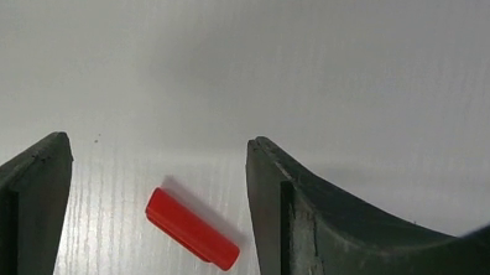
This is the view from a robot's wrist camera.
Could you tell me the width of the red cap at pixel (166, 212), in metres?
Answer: 0.012
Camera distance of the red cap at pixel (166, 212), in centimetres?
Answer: 19.3
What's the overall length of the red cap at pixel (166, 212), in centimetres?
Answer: 4.1
